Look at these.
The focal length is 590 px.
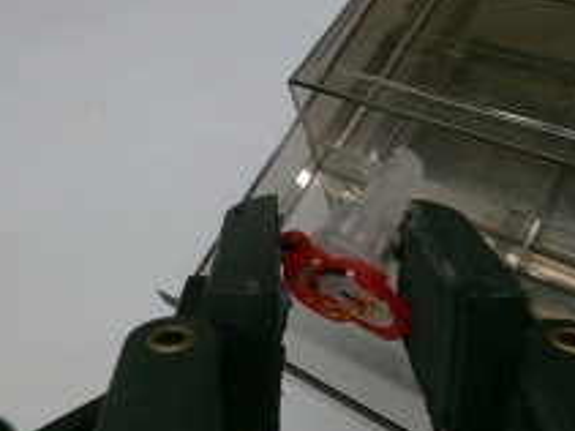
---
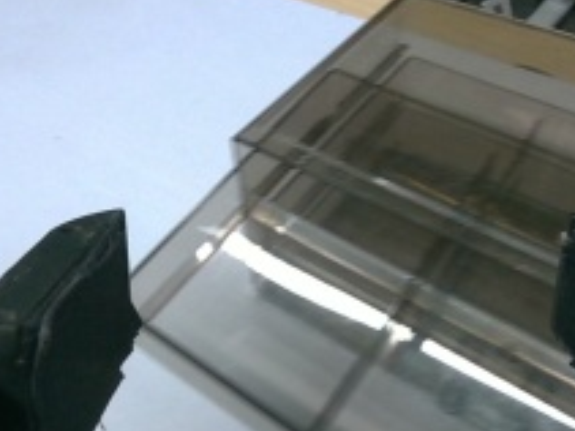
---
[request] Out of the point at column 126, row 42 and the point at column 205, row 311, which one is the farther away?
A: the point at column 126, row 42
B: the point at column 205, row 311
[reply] A
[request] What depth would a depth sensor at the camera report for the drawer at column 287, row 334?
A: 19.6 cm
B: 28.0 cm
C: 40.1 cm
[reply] B
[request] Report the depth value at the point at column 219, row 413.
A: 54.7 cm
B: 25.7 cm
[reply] B
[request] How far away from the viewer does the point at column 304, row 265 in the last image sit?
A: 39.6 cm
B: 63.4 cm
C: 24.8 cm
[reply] C
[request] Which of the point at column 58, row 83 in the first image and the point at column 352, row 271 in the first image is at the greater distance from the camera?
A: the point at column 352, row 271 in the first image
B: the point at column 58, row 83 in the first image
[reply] B
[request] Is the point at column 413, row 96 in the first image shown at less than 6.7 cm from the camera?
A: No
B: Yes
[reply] A
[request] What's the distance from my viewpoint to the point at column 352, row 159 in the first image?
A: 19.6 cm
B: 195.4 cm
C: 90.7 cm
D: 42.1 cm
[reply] A
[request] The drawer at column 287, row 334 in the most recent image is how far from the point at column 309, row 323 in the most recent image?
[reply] 1.2 cm
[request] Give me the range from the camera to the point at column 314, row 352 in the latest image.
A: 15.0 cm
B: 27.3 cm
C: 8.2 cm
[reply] B
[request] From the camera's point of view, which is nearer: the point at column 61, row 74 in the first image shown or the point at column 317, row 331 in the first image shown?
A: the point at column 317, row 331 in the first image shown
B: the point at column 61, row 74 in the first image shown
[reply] A
